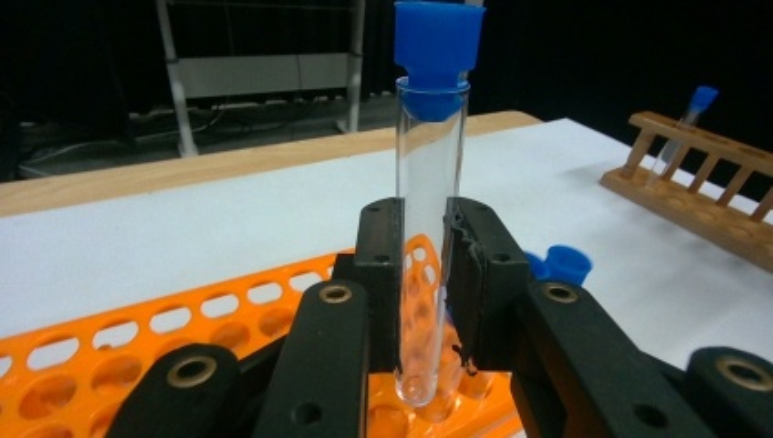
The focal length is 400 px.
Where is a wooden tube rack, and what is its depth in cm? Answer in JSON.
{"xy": [737, 229], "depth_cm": 38.4}
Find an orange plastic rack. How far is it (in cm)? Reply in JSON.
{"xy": [73, 365], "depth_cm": 16.4}
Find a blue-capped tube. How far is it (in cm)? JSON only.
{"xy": [438, 26], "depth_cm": 5.8}
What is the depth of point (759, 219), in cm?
39.5
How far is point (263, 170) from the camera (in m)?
0.44
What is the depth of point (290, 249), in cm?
31.0
